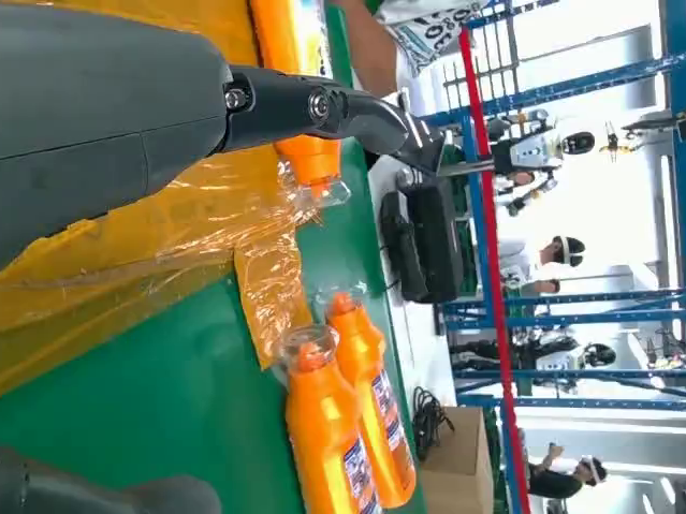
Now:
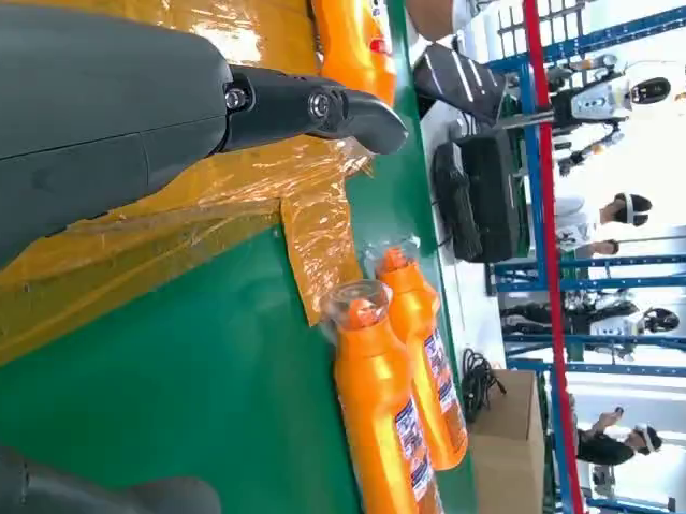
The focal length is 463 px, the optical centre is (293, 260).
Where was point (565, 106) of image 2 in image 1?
[505, 155]
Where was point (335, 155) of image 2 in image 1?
[286, 206]
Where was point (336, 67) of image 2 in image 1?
hidden
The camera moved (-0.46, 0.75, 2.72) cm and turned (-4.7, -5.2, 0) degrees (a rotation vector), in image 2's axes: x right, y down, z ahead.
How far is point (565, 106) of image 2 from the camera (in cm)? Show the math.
Match in image 1: (505, 155)
Lens distortion: small
Without the rotation = (505, 155) rotated by (4.7, 5.2, 0) degrees = (564, 108)
Shift in y = 108 − 106 = 2 px, too small to triangulate
Depth ≈ 318.4 cm
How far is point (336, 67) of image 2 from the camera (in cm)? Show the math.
Match in image 1: hidden, so can't triangulate
Depth ≈ 41.7 cm
